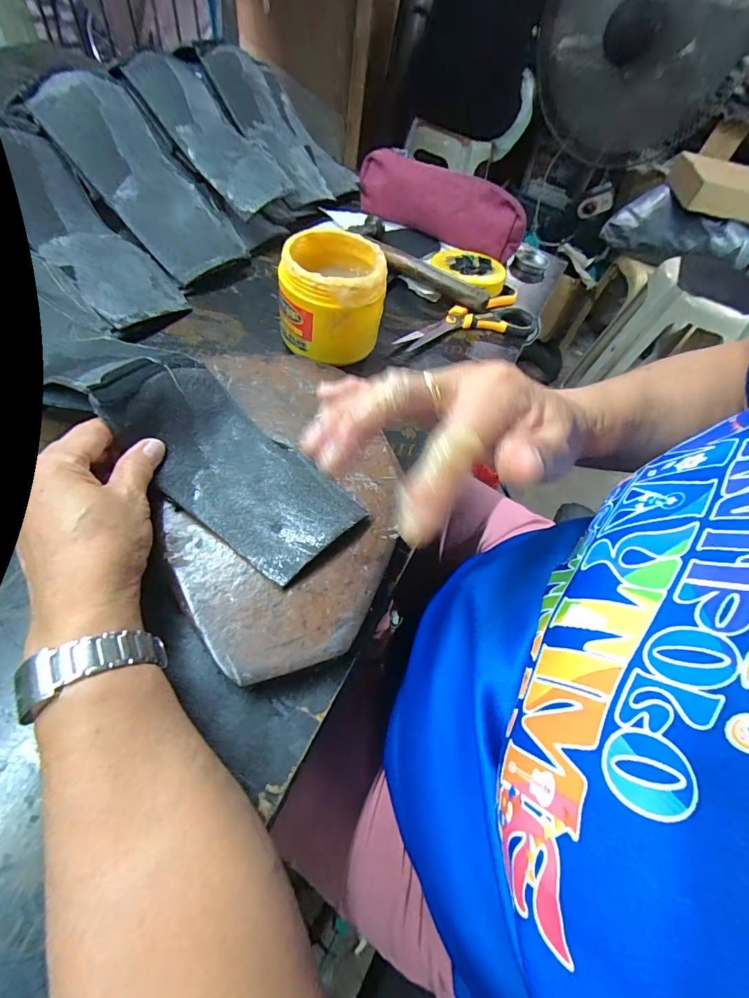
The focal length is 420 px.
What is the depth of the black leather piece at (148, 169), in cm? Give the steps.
Edge pixels: (54, 74), (217, 268)
True size ≈ 25.0 cm
Size in pixels = √((217 - 54)² + (268 - 74)²) = 253 px
Distance from the camera = focal length · true size / size in pixels = 420 · 25.0 / 253 = 41.5 cm
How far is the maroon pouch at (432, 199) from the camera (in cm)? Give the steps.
Edge pixels: (359, 172), (525, 232)
True size ≈ 23.2 cm
Size in pixels = √((525 - 359)² + (232 - 172)²) = 177 px
Distance from the camera = focal length · true size / size in pixels = 420 · 23.2 / 177 = 55.1 cm
